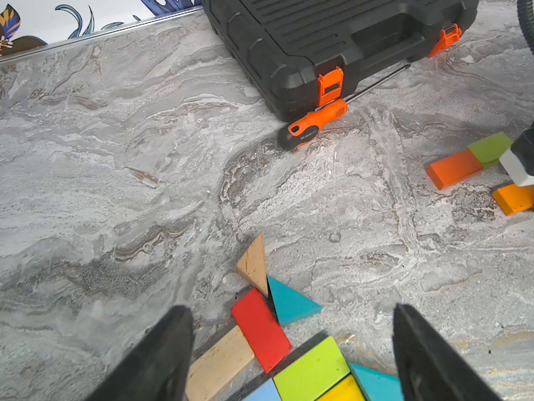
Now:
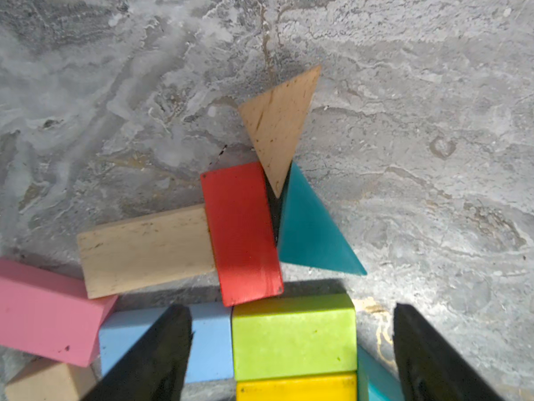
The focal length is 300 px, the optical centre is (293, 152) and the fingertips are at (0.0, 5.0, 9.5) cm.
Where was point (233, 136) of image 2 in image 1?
[238, 286]
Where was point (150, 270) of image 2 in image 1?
[221, 375]
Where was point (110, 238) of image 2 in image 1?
[196, 368]
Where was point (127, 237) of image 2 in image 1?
[205, 362]
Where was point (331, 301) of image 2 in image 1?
[321, 341]
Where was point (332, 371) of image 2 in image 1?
[338, 379]
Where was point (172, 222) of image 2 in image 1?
[224, 340]
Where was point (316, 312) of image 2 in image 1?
[314, 348]
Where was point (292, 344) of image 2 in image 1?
[310, 376]
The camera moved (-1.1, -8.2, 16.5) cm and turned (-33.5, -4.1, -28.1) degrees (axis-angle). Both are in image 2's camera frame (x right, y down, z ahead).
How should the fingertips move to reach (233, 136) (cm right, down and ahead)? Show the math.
Match in image 1: (238, 286)
Lens distortion: small, but non-square pixels can throw off triangulation
Depth by eye ≈ 15.5 cm
Right of the camera = (x - centre x) · depth / focal length = (233 - 293) · 15.5 / 300 = -3.1 cm
Down from the camera = (y - centre y) · depth / focal length = (136 - 152) · 15.5 / 300 = -0.8 cm
From the fingertips = (right, down, depth) - fingertips = (-3.1, -0.8, 15.5) - (0.0, 5.0, 9.5) = (-3.1, -5.8, 6.0) cm
Between the fingers? no
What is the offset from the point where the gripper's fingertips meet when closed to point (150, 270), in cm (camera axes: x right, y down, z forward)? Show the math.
Match in image 1: (221, 375)
Lens distortion: small, but non-square pixels can throw off triangulation
Depth by eye ≈ 14.0 cm
Right of the camera ≈ -6.7 cm
Down from the camera ≈ 5.2 cm
From the fingertips = (right, down, depth) - fingertips = (-6.7, 5.2, 14.0) - (0.0, 5.0, 9.5) = (-6.7, 0.2, 4.5) cm
Between the fingers? no
